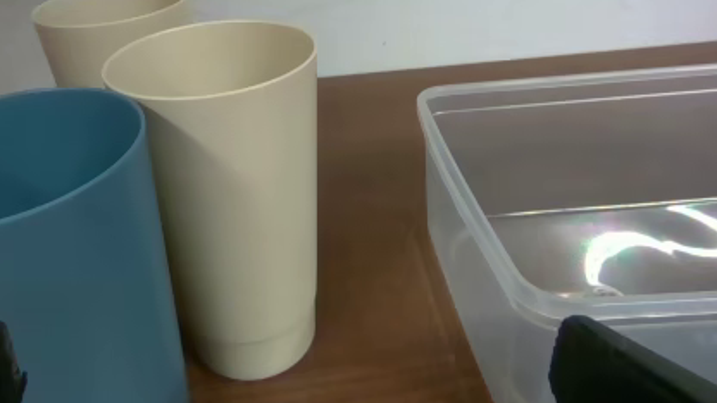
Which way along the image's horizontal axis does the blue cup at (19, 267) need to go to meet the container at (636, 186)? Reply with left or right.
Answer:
right
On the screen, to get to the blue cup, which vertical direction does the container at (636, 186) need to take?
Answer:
down
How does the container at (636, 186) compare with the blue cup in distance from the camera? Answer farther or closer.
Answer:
farther
